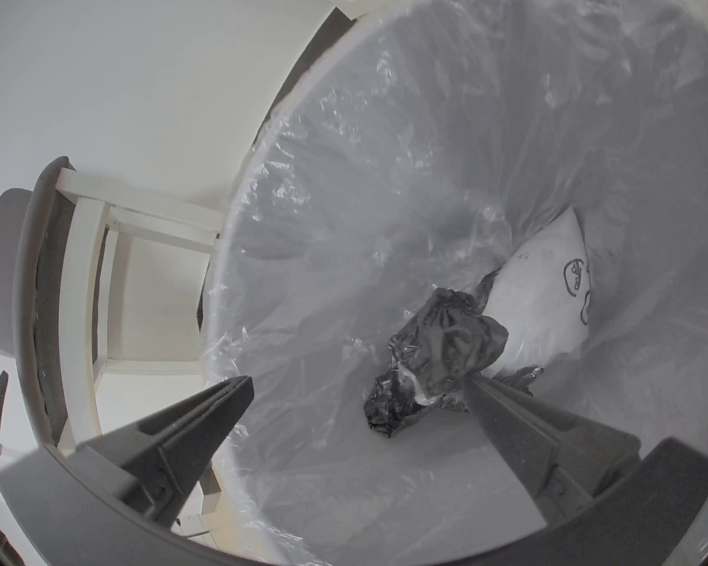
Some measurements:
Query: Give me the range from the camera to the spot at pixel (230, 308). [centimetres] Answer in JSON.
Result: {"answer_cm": 10.5}
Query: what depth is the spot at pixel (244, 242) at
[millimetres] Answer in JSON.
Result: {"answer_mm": 104}
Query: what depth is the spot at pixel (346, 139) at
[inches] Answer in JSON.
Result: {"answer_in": 3.6}
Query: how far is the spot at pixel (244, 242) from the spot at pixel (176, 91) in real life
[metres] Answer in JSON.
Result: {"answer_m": 0.693}
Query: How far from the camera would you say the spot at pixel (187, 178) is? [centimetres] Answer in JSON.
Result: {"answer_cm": 52.4}
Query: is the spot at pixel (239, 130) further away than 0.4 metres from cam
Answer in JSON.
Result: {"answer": true}
